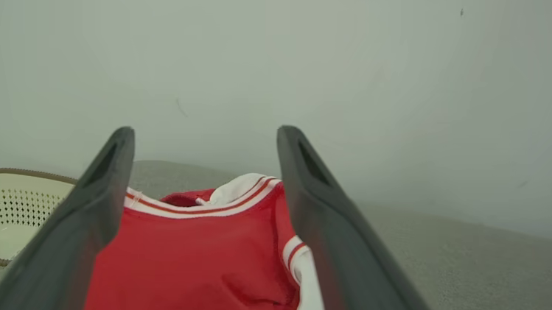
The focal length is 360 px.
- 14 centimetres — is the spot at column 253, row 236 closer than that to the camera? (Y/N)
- N
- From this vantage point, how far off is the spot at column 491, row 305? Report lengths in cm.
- 36.7 centimetres
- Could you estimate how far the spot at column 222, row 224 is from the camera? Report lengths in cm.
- 31.3 centimetres
